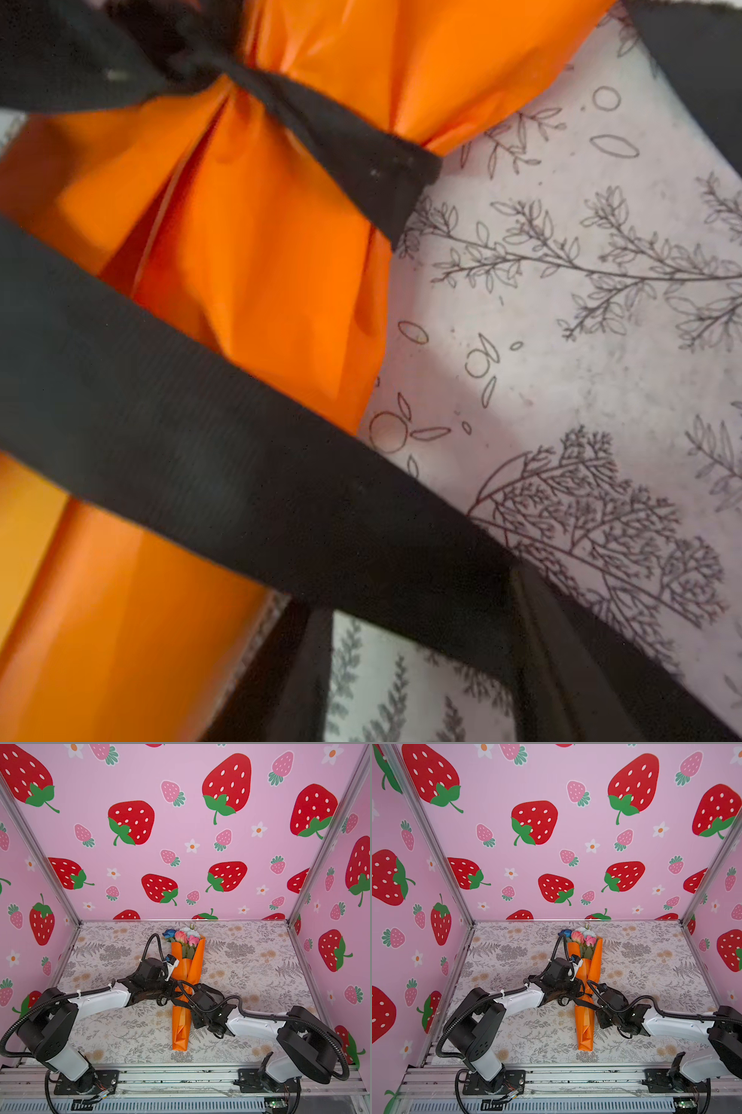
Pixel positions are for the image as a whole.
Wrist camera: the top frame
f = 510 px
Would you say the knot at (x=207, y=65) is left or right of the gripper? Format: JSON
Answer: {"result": "left"}
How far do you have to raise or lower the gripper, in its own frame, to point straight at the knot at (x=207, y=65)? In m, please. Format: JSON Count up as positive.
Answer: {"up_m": 0.084}
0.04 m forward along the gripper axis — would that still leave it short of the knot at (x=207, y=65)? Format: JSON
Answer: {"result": false}
